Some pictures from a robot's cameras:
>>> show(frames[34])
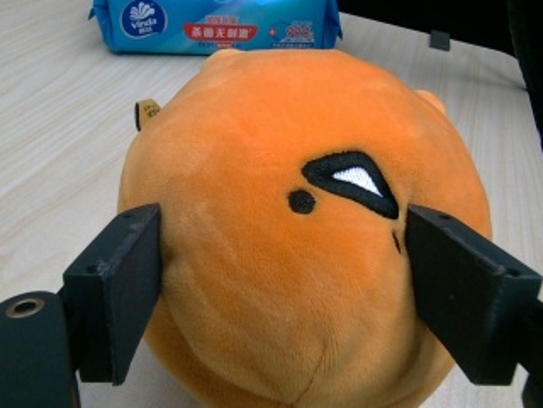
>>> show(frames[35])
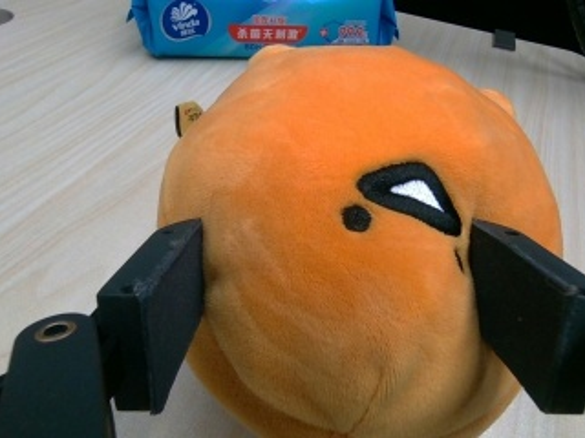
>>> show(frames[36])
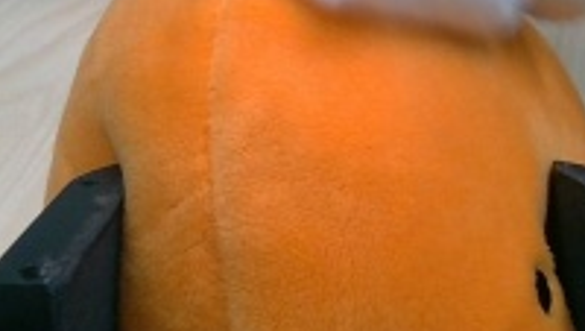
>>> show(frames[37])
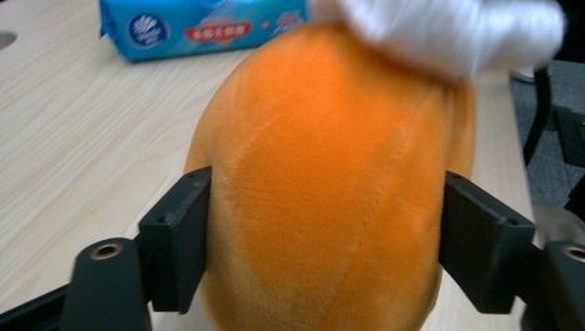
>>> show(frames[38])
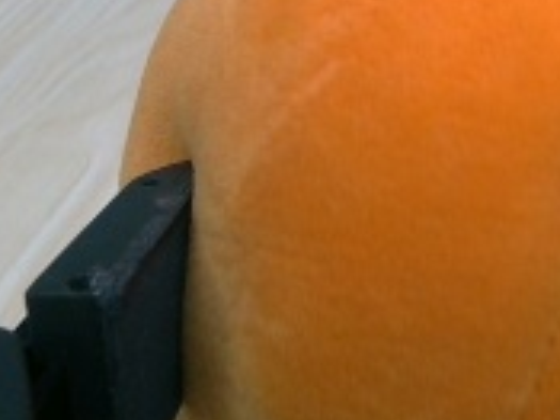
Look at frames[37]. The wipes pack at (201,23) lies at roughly 10.6 in from the camera.
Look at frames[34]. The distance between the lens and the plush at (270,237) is 3.1 in.
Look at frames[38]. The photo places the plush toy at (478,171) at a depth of 2.5 in.
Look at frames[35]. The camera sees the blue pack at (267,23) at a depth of 11.8 in.
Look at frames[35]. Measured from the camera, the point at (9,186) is 8.2 in away.
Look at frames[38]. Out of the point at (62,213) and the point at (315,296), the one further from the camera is the point at (62,213).
